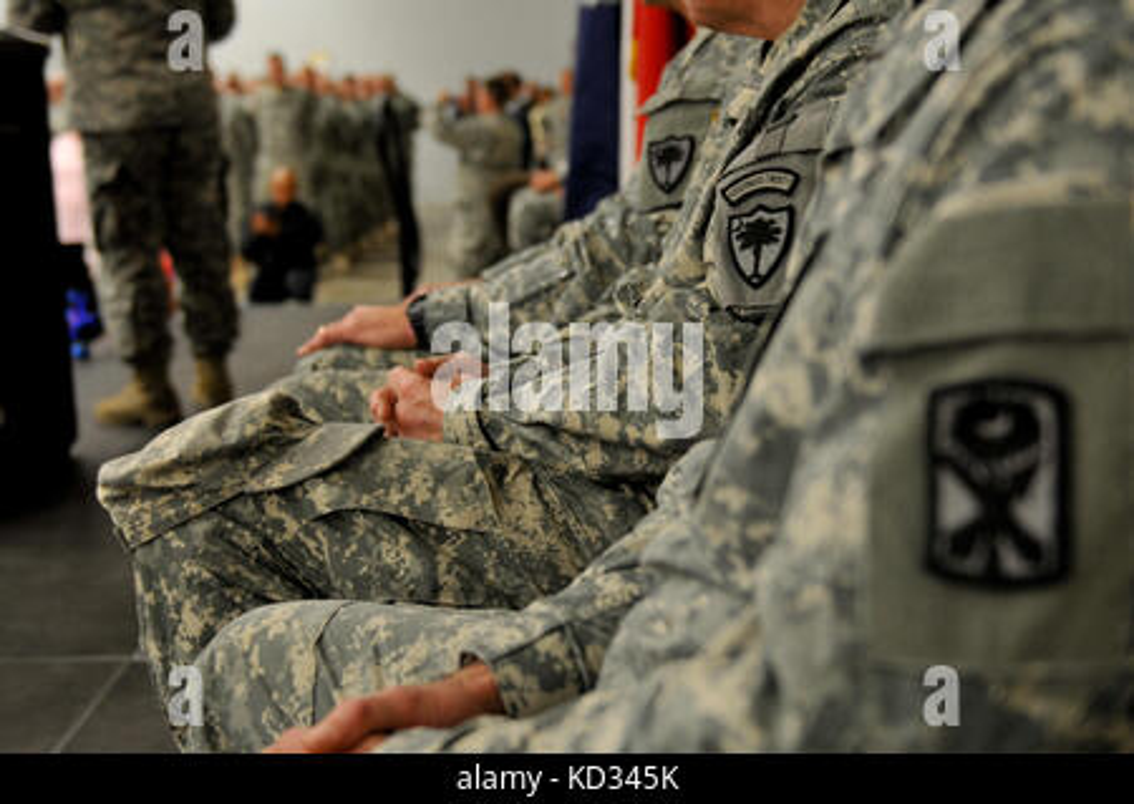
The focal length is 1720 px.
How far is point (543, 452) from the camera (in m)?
2.327
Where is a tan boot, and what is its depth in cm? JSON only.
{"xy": [142, 402], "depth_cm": 482.7}
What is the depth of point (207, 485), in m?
2.314
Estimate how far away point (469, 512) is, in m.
2.302
